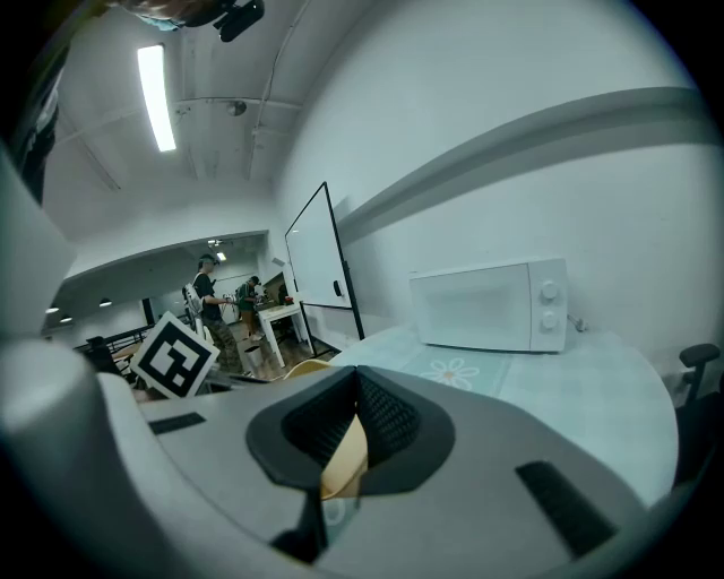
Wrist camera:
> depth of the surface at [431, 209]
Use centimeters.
~84.0 cm
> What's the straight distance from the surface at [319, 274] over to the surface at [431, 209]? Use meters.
~0.971 m
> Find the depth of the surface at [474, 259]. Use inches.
~28.7 in
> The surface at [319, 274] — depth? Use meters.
~1.399 m
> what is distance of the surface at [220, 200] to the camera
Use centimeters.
~213.6 cm
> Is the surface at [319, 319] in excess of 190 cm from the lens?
yes
